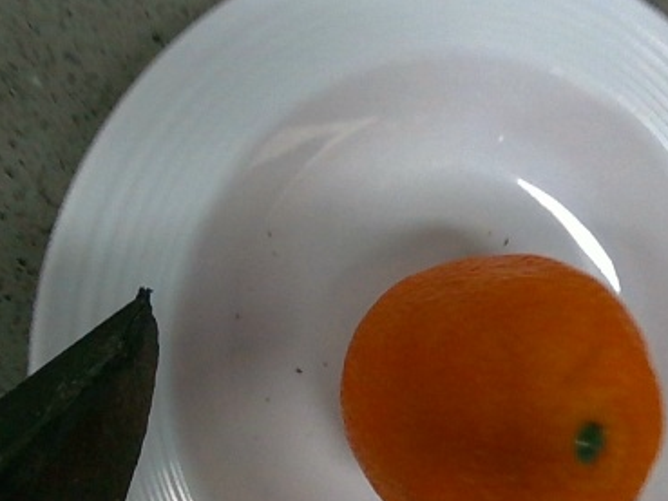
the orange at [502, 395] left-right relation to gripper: Right.
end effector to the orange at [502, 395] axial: 0.022 metres.
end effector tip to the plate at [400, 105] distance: 0.109 metres.
